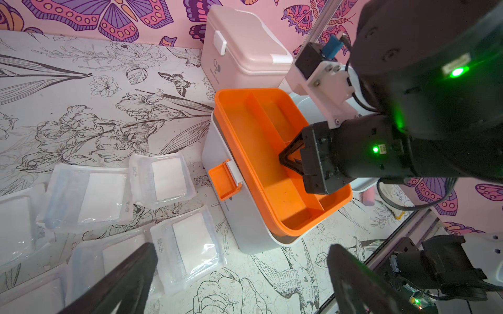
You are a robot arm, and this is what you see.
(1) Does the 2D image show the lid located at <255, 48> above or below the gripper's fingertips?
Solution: above
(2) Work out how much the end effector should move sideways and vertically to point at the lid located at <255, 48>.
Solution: right by 1.1 inches, then up by 4.2 inches
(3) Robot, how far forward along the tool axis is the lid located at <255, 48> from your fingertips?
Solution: around 15.0 inches
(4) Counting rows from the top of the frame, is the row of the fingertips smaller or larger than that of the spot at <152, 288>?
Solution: smaller
